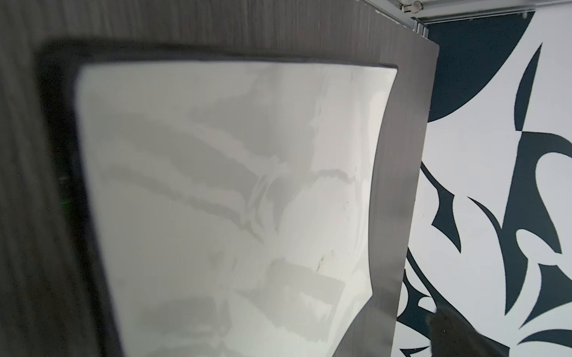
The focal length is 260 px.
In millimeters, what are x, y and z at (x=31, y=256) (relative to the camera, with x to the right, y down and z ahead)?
(-76, 22, 84)

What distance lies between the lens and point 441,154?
0.414 meters

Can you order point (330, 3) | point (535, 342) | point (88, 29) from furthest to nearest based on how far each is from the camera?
point (535, 342), point (330, 3), point (88, 29)

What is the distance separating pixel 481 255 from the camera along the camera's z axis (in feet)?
1.341

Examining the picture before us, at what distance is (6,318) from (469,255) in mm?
523

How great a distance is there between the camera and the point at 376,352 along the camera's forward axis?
0.426m

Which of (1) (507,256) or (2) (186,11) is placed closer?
(2) (186,11)

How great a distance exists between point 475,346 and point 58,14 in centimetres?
14.6

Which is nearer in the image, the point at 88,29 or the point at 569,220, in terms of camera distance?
the point at 88,29

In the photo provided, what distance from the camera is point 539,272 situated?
0.363 metres

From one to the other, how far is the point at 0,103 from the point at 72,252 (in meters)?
0.045

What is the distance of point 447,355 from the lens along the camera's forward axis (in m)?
0.081

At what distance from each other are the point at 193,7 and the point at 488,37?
1.367 ft

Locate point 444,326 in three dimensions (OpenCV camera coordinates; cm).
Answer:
(5.3, 4.6, 8.4)

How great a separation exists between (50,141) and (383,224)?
31.8cm

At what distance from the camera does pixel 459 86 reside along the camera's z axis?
378mm

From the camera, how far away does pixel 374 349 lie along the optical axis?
1.348 feet

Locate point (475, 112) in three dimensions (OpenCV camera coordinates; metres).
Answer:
(0.285, -0.093, 0.371)

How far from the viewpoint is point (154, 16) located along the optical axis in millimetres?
94

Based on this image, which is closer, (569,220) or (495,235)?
(569,220)

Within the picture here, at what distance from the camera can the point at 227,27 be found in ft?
0.380

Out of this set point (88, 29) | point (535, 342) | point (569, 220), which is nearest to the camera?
point (88, 29)
